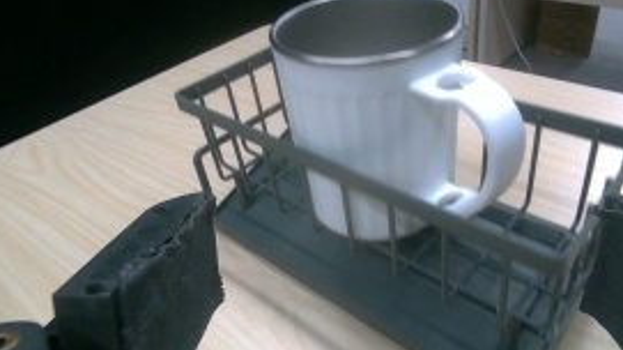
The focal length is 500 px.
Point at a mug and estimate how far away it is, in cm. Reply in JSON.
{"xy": [378, 84], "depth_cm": 19.6}
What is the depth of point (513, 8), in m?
1.78
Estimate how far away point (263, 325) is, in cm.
28.2
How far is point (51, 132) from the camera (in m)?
0.48
